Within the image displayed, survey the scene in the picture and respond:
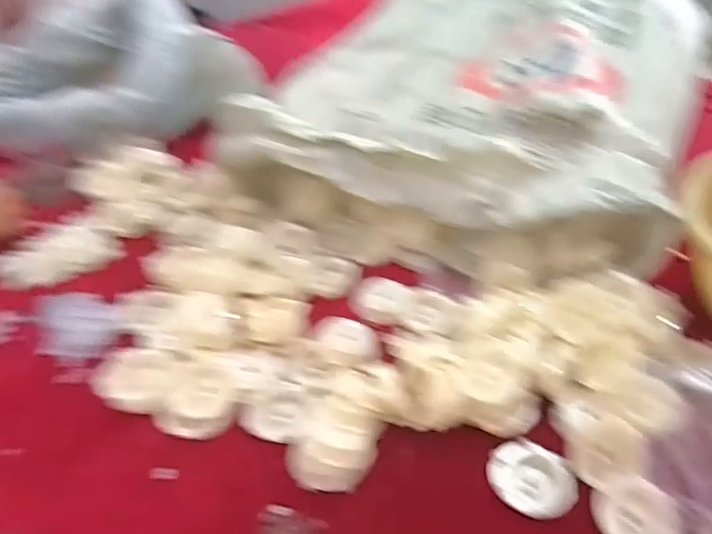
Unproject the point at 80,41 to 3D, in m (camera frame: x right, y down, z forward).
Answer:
(-0.439, -0.367, 0.995)

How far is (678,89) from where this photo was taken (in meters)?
0.74

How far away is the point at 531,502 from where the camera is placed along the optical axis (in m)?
0.43

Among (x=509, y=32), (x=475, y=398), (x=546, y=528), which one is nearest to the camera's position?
(x=546, y=528)

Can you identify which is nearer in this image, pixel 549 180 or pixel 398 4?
pixel 549 180

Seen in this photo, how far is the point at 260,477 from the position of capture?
0.47 metres

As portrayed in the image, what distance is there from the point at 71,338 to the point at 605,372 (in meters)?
0.52

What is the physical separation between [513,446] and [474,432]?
0.04 meters

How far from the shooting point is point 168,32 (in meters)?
0.91

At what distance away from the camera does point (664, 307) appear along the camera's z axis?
53.9 cm

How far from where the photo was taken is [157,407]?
20.62 inches

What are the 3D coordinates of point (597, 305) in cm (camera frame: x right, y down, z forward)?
(23.2, 3.7, 51.6)

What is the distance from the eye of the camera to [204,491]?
1.550 feet

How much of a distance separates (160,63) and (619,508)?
0.87m

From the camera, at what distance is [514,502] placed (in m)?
0.43

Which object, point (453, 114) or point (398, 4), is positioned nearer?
point (453, 114)

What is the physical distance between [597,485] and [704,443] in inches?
3.53

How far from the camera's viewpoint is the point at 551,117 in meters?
0.65

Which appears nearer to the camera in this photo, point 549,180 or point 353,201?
point 549,180

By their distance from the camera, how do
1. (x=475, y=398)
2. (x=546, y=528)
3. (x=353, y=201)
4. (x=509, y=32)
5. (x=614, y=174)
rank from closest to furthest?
(x=546, y=528) → (x=475, y=398) → (x=614, y=174) → (x=353, y=201) → (x=509, y=32)

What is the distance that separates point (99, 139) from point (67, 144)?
0.136 ft

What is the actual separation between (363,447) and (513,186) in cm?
30.9

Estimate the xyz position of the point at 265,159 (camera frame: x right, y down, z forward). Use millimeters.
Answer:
(-105, -129, 704)
